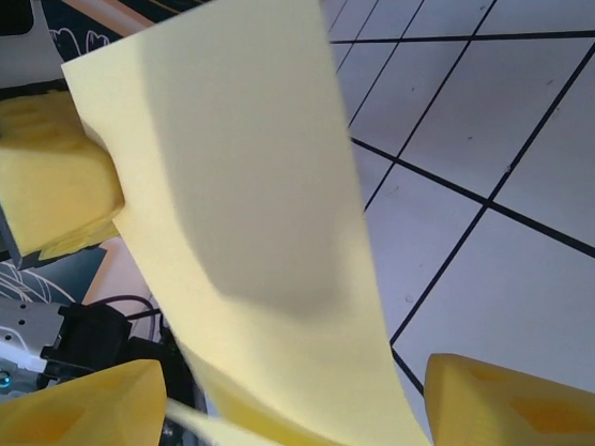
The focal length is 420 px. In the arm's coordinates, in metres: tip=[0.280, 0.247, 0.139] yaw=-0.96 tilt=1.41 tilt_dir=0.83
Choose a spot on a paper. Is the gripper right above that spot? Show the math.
Paper: pixel (252, 208)
Where the gripper would land: below the picture
Offset right in the picture ≈ 0.027 m
Offset up in the picture ≈ 0.012 m
Picture right, in the arm's axes = (cos(yaw), sin(yaw)) = (cos(-0.96), sin(-0.96)) = (0.574, -0.819)
Picture up, in the arm's axes = (-sin(yaw), cos(yaw)) = (0.819, 0.574)
Move = offset right · picture right + offset up · picture up = 0.027 · (0.574, -0.819) + 0.012 · (0.819, 0.574) = (0.025, -0.015) m
Goal = tip + move = (0.280, 0.247) + (0.025, -0.015) = (0.305, 0.232) m
Distance to move = √(0.025² + (-0.015)²) = 0.029 m
Lined up (within 0.02 m)? 0.029 ≥ 0.02, so no
